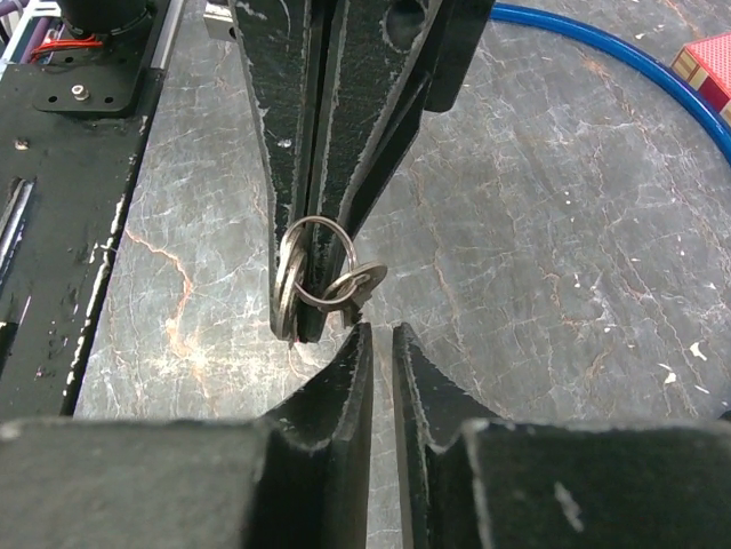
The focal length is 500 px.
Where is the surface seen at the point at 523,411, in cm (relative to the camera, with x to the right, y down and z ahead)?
(8.7, 7.4, 26.5)

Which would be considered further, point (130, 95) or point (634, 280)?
point (130, 95)

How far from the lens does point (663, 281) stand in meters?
0.295

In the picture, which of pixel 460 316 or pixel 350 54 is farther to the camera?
pixel 460 316

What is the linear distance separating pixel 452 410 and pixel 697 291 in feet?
0.926

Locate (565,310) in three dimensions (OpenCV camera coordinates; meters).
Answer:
(0.120, 0.022, 0.289)

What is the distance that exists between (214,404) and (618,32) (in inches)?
16.32

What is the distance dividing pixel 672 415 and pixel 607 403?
0.035 meters

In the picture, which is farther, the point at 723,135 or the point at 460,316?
the point at 723,135

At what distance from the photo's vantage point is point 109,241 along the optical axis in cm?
31.9

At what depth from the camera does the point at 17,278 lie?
308mm

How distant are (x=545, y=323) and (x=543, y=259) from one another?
43 mm

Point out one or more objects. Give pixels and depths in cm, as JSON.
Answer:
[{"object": "keys", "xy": [359, 280], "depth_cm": 11.6}]

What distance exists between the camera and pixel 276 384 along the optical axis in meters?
0.275

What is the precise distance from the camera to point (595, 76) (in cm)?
37.3

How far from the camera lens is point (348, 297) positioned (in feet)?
0.390

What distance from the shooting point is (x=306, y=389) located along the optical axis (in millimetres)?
96

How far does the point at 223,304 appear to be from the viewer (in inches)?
11.71
